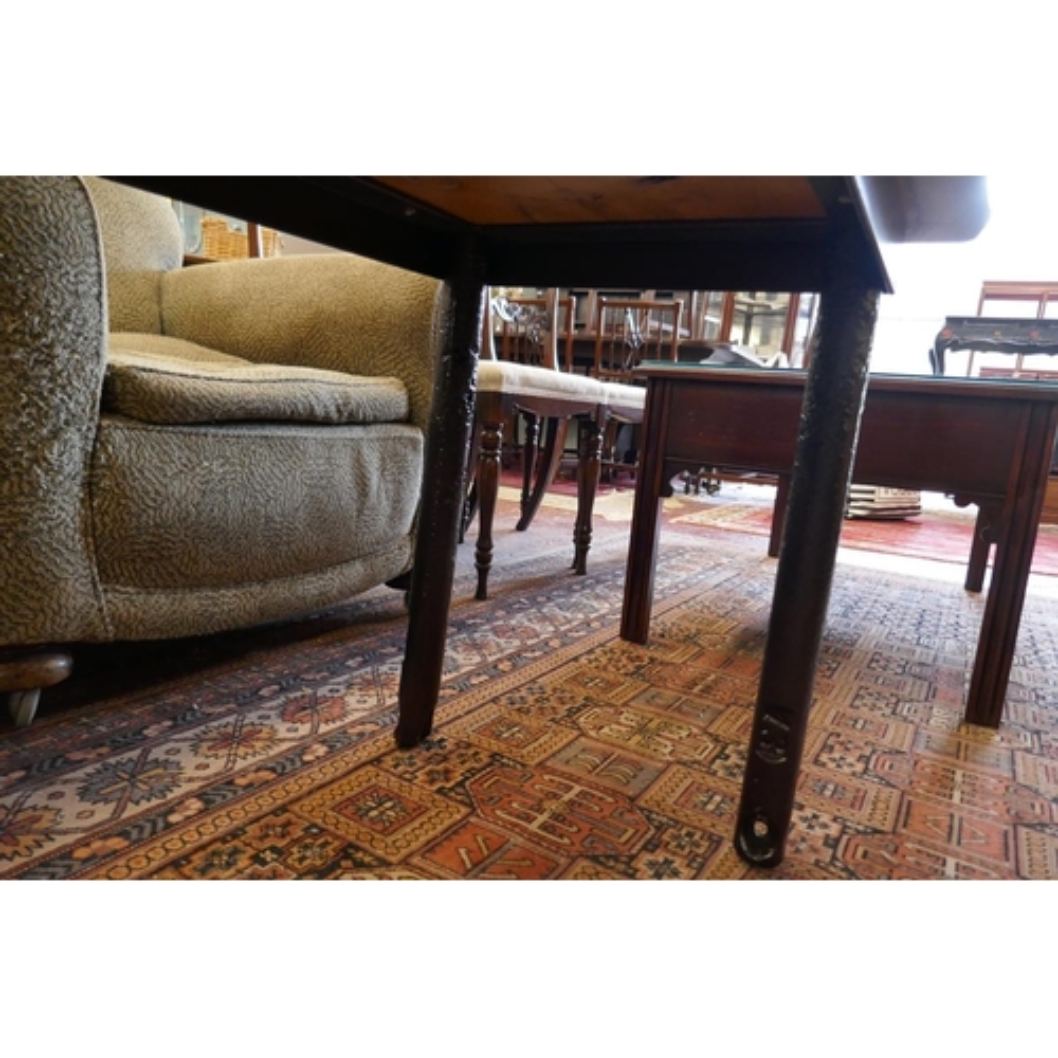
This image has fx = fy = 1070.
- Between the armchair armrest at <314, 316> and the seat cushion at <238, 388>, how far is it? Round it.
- About 0.5 m.
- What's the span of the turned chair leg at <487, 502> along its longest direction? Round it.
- About 0.4 m.
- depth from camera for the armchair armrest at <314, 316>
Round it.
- About 2.1 m.
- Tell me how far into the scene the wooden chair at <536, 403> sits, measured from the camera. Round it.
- About 2.5 m.
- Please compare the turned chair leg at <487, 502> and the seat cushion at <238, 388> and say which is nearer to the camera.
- The seat cushion.
